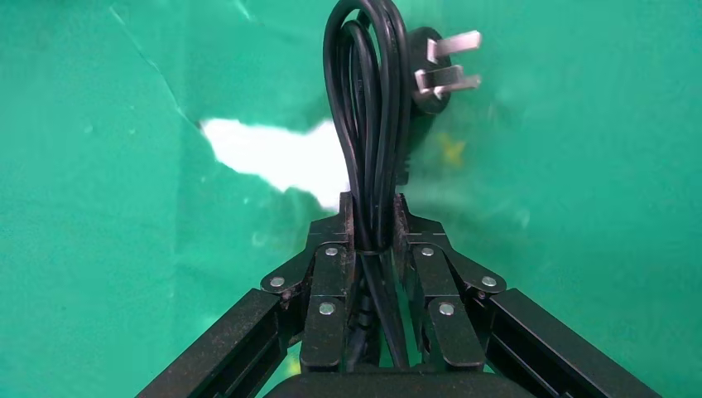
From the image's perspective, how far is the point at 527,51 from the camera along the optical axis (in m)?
0.16

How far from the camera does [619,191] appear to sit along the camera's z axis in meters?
0.16

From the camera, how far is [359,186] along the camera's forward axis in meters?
0.15

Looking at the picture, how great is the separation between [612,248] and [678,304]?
0.04m

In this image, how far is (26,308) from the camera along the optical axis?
24.6cm

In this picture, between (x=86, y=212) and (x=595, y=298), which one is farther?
(x=86, y=212)

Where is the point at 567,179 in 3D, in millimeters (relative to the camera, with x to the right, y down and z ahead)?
(98, -11, 162)

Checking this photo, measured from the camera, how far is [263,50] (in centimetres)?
18.7

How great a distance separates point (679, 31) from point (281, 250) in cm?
20.6

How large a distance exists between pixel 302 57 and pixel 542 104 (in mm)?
117

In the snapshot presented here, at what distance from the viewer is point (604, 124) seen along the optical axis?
0.515 ft

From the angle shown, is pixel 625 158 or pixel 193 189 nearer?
pixel 625 158

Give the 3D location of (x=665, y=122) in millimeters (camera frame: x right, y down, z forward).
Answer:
(134, -35, 152)

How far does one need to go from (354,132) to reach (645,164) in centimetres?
12.7

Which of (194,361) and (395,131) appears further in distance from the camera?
(395,131)

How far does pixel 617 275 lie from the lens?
161 mm

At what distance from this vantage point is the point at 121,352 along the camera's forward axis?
23.2 centimetres

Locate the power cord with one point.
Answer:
[369,100]
